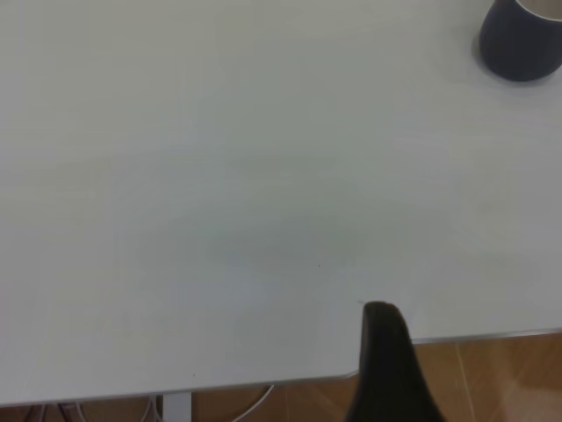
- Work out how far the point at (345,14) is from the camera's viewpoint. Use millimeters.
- About 556 mm from the camera.
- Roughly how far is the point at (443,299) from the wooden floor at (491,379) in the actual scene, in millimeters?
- Estimated: 1103 mm.
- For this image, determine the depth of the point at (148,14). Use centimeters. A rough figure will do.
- Somewhere near 55 cm.
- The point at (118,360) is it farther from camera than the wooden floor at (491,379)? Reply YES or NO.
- NO
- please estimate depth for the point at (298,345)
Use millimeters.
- 413 mm.
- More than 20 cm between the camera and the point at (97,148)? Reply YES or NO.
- YES
